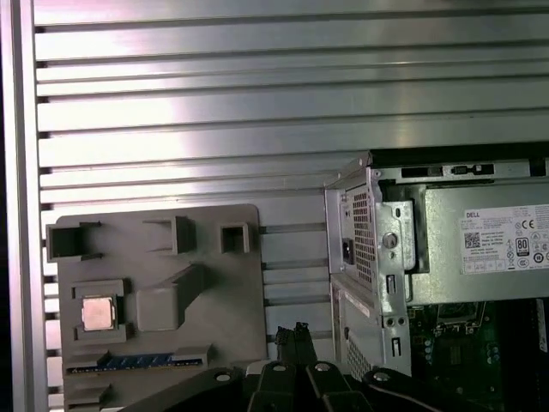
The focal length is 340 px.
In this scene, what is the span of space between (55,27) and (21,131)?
125 millimetres

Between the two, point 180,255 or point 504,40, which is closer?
point 180,255

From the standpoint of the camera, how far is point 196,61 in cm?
38.0

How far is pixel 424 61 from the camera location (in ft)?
1.277

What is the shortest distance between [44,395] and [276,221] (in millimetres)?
315

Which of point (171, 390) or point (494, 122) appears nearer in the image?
point (171, 390)

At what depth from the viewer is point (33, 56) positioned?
37.8 cm

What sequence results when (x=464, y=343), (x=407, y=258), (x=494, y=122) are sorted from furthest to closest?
(x=494, y=122) → (x=464, y=343) → (x=407, y=258)

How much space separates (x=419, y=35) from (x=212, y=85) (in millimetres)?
247

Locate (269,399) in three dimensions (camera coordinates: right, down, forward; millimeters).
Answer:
(-1, 50, 89)

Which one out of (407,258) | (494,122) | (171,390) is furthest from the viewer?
(494,122)

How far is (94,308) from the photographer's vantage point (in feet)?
1.142

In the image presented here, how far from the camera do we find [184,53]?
38.1cm

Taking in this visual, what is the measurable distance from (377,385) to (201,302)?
0.290m

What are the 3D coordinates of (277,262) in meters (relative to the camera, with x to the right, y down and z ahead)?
(0.003, 0.058, 0.378)

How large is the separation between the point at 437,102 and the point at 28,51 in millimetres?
466

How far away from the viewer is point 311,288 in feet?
1.232

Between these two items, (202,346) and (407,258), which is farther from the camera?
(202,346)

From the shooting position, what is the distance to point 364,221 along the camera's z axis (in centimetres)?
28.0

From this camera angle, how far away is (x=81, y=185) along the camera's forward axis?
0.373 meters

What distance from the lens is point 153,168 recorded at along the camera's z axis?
1.232ft

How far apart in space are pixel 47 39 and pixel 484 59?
19.69 inches

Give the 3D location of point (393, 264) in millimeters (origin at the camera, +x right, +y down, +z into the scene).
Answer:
(73, 33, 207)
